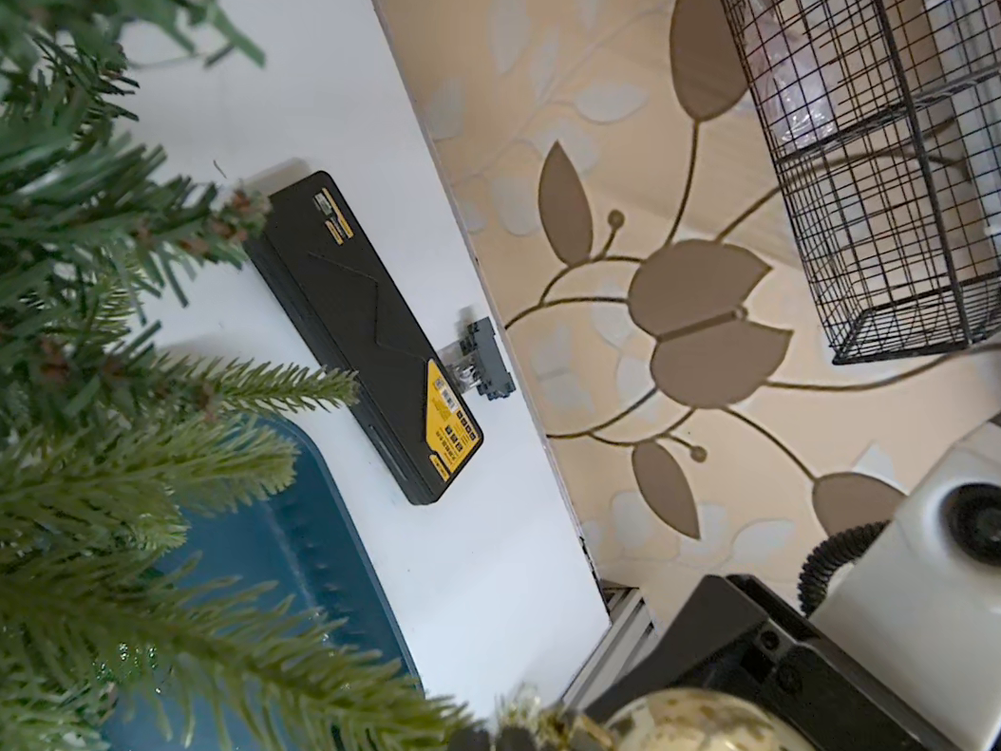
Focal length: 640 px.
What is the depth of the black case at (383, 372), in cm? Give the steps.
Actual size: about 24.6 cm
Endpoints: (276, 192), (450, 484)
Size in the image = sqrt((450 - 276)^2 + (484 - 192)^2) = 340 px
Distance from the camera = focal length * actual size / size in the image = 640 * 24.6 / 340 = 46.3 cm
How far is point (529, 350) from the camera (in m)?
0.718
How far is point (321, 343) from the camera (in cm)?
46.9
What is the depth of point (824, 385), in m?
0.548
